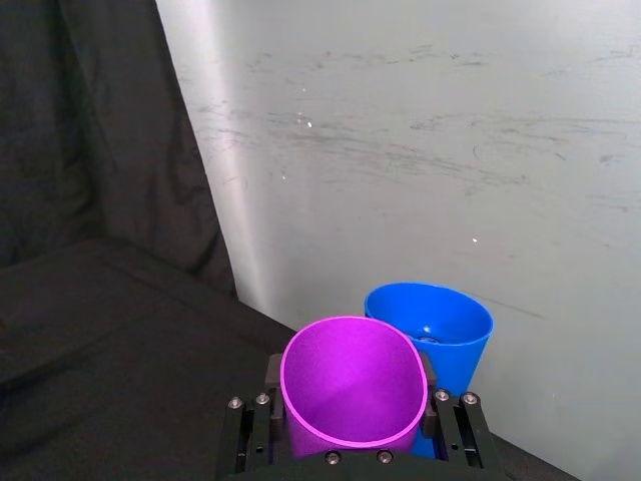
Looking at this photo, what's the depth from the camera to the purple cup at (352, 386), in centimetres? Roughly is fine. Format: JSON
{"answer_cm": 17}
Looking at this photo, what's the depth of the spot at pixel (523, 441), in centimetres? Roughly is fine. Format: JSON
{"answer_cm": 65}
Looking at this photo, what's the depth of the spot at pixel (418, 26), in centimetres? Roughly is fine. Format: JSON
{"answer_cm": 51}
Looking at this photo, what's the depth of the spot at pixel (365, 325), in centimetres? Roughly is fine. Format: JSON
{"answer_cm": 17}
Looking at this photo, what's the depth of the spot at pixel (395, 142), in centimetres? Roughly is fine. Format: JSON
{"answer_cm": 60}
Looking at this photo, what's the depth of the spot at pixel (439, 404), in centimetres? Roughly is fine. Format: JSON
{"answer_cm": 14}
